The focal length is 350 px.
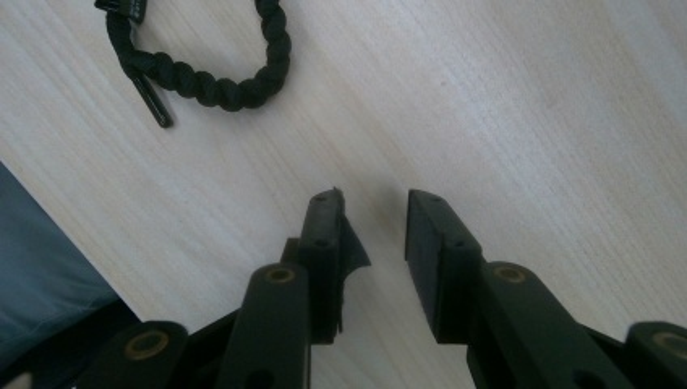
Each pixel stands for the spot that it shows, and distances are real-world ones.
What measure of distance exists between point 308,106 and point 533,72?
0.075m

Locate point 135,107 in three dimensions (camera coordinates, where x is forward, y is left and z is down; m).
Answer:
(0.122, 0.072, -0.030)

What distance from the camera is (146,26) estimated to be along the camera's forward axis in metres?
0.118

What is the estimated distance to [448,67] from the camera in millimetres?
116

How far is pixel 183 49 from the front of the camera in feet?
0.388

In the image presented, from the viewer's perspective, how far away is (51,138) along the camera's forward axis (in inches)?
4.90

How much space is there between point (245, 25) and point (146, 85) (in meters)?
0.039

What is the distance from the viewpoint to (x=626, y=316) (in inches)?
4.96

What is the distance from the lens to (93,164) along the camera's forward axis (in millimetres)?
125

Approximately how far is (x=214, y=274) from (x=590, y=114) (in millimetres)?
142

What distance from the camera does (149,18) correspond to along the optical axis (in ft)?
0.384

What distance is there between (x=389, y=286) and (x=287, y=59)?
0.086 meters

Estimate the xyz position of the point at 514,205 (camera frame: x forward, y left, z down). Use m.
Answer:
(0.122, -0.059, 0.004)

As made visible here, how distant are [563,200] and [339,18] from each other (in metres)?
0.098

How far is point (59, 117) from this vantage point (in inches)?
4.86

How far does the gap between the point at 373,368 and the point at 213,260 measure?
73 mm

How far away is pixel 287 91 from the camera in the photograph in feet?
0.391

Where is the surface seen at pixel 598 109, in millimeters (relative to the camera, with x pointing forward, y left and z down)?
(115, -84, -28)
